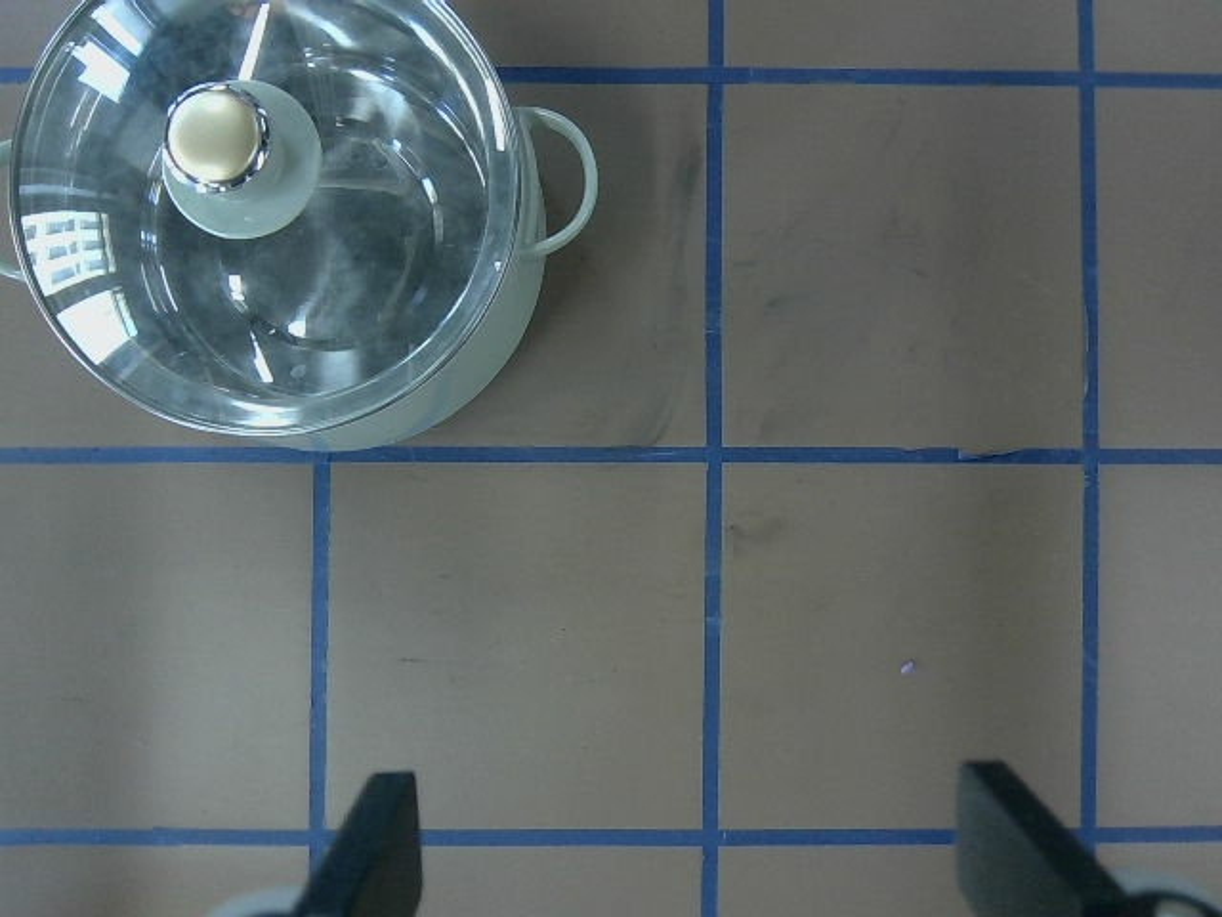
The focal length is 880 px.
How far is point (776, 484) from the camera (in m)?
0.548
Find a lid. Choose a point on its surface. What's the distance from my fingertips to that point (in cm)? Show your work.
Where the fingertips would meet: at (682, 784), depth ~ 16.0 cm
Lid: at (260, 262), depth ~ 48.5 cm
Ahead = object depth - fingertip depth = 48.5 - 16.0 = 32.5 cm
Right of the fingertips ~ -21.0 cm
Down from the fingertips ~ -16.5 cm
Straight-line distance = sqrt(ahead**2 + right**2 + down**2) = sqrt(32.5**2 + (-21.0)**2 + (-16.5)**2) = 42.1 cm
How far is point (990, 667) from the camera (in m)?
0.548
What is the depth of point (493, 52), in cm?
54.8
